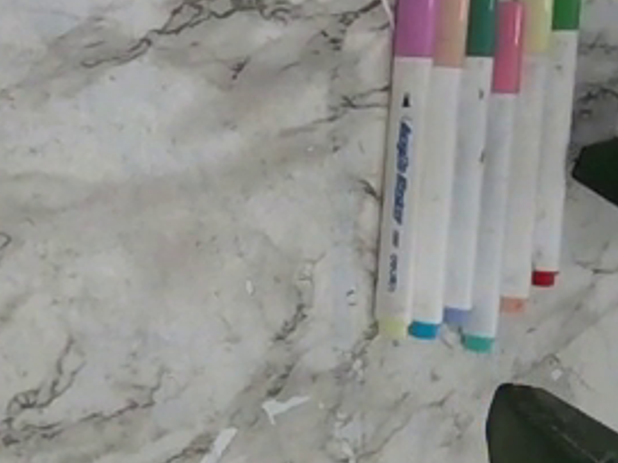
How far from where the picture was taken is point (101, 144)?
27.3cm

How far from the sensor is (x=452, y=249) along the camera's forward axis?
0.340m

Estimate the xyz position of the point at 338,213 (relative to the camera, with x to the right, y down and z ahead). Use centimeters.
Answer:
(0.9, -0.5, 32.3)

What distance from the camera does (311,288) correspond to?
1.061 feet

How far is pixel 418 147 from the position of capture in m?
0.321

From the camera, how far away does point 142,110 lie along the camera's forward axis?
278mm

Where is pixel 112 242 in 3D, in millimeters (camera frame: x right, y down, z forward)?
(-57, 4, 281)

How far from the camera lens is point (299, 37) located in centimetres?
30.3

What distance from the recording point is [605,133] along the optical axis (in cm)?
38.8

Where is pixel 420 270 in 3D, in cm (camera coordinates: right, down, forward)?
(3.6, 1.3, 33.4)

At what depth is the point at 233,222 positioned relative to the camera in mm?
302

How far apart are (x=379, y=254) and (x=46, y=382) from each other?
0.118 metres

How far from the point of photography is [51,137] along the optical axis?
0.869ft

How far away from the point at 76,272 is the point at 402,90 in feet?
0.390

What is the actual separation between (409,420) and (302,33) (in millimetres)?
146

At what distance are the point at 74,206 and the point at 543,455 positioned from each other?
17.8 centimetres

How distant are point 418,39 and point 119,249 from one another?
11.4 centimetres
